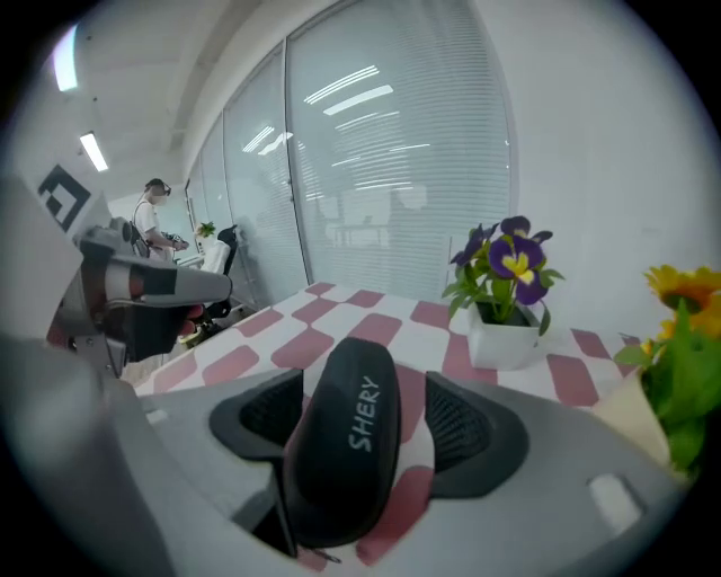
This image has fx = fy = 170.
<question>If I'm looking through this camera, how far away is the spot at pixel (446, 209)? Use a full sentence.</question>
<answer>The distance from the camera to the spot at pixel (446, 209) is 56.4 cm.</answer>
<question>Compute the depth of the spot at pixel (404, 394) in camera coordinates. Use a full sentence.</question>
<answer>Relative to the camera, the spot at pixel (404, 394) sits at a depth of 14.9 cm.</answer>
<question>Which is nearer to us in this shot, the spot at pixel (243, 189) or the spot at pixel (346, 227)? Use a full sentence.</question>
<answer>Of the spot at pixel (243, 189) and the spot at pixel (346, 227), the camera is closer to the spot at pixel (346, 227).</answer>
